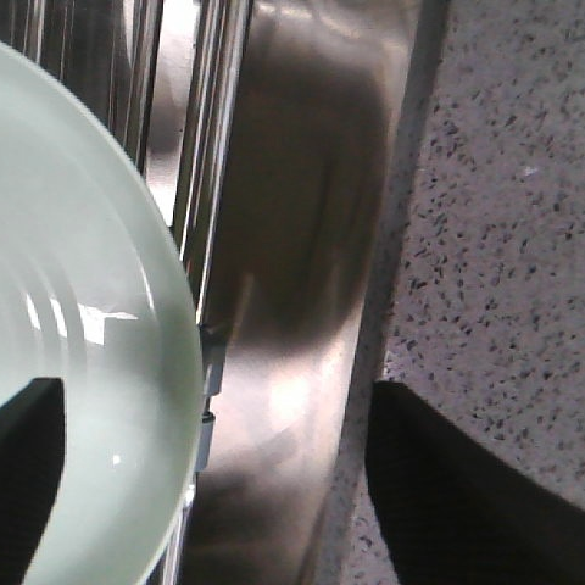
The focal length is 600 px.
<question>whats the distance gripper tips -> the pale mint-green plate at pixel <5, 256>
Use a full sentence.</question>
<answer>The distance separating the pale mint-green plate at pixel <5, 256> from the fingertips is 88 mm.</answer>
